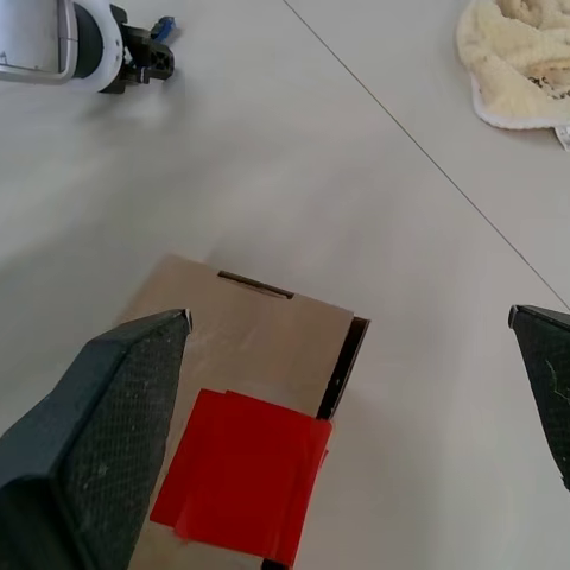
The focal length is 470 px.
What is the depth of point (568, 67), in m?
0.48
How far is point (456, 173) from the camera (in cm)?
37.2
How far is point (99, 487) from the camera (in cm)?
6.2
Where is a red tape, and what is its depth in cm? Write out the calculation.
Location: (244, 475)
Edge pixels: (220, 546), (262, 401)
Size in pixels = sqrt((262 - 220)^2 + (546 - 401)^2) = 151 px
Real size: about 4.5 cm
Distance from the camera = focal length * real size / size in pixels = 470 * 4.5 / 151 = 14.0 cm
